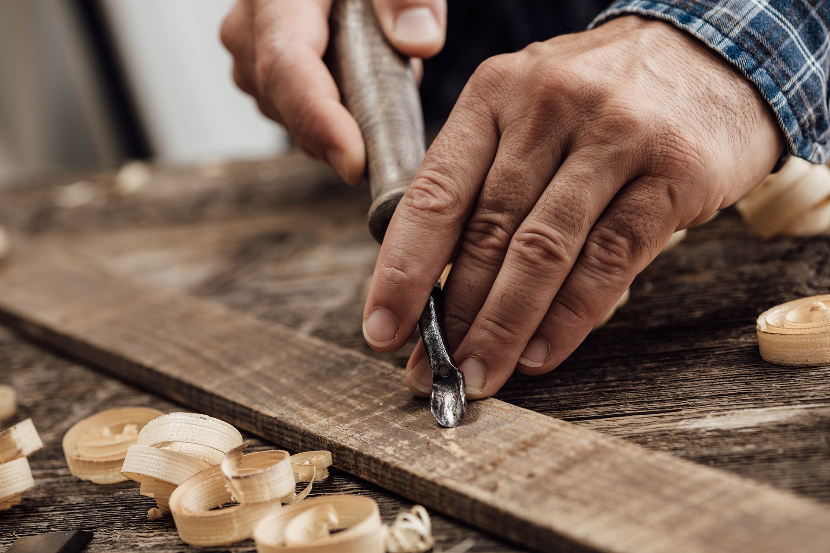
Hey, how wide's the worn chisel tip? (Unit: cm)
=> 1.1
What's the distance from my viewpoint to the worn chisel tip? (Unit: cm)
=> 25.6
